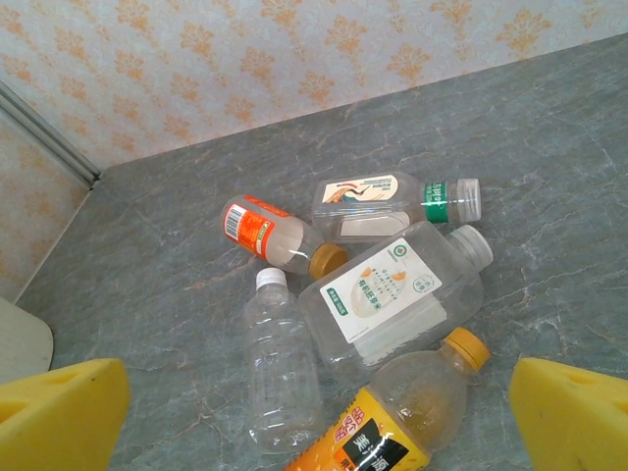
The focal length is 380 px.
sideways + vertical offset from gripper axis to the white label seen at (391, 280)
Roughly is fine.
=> right 2 inches and down 4 inches
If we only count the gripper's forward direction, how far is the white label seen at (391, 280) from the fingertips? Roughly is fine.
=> 8 inches
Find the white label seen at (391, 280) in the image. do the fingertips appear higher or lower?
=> lower
